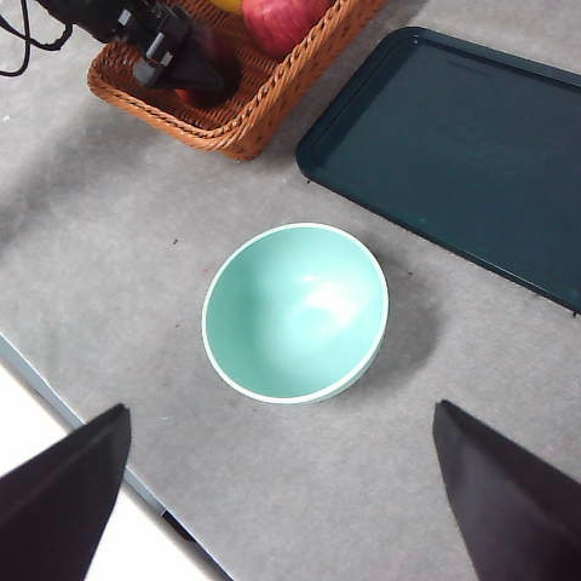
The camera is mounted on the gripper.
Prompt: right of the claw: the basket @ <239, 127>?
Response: No

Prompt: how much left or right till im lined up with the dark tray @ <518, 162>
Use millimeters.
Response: Right 167 mm

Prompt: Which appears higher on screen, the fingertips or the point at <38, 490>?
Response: The fingertips

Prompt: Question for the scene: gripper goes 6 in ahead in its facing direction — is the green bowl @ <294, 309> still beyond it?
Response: Yes

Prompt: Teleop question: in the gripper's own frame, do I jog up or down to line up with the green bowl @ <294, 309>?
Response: Down

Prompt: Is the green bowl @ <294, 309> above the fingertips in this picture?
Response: Yes

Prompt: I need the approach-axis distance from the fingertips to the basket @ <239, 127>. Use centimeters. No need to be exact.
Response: About 32 cm

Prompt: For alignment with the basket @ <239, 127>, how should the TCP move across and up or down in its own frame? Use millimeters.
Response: Left 32 mm and up 37 mm

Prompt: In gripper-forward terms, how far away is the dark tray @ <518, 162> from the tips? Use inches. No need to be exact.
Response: About 11 in

